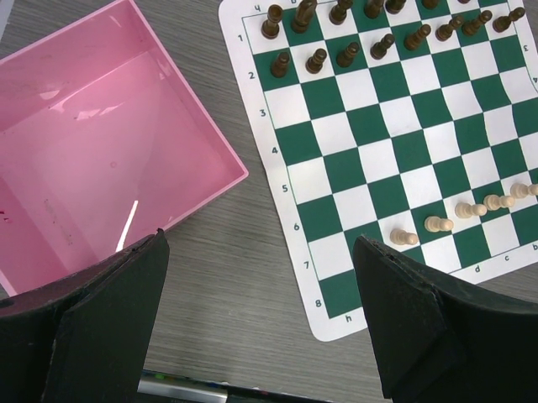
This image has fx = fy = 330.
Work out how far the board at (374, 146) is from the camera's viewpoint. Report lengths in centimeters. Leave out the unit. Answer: 32.3
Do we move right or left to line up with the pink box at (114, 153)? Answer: left
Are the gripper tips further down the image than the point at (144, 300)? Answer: no
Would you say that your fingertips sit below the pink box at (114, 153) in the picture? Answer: yes
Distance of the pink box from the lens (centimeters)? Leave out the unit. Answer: 28.3
